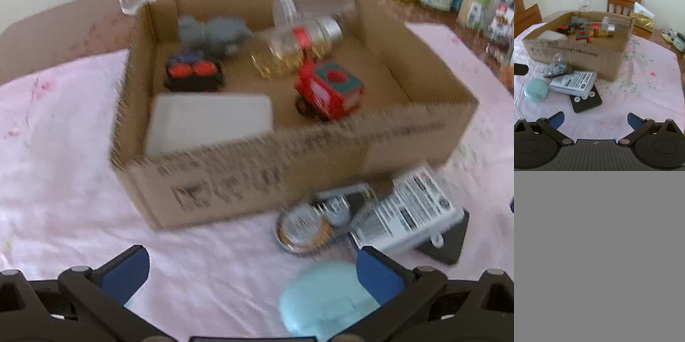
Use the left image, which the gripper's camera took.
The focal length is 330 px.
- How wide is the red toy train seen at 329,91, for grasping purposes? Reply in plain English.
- Measured across, the red toy train seen at 329,91 comes to 5.4 cm.
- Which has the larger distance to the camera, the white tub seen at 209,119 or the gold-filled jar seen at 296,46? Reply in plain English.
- Of the white tub seen at 209,119 and the gold-filled jar seen at 296,46, the one farther from the camera is the gold-filled jar.
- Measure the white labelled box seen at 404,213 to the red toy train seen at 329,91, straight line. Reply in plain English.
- Straight-line distance, the white labelled box seen at 404,213 to the red toy train seen at 329,91: 10.1 cm.
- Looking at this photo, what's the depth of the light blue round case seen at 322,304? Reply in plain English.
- In camera coordinates, the light blue round case seen at 322,304 has a depth of 17.1 cm.
